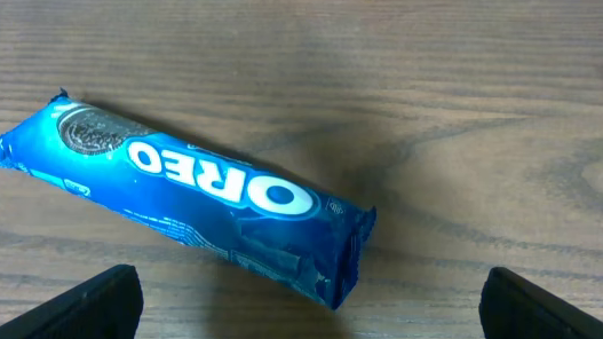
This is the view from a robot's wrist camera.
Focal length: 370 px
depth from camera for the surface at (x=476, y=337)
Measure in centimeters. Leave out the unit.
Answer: 17.9
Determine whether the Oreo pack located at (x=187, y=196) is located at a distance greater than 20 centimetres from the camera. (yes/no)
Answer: no
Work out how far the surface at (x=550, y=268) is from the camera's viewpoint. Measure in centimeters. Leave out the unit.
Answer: 18.7
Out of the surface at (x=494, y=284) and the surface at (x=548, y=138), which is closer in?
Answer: surface at (x=494, y=284)
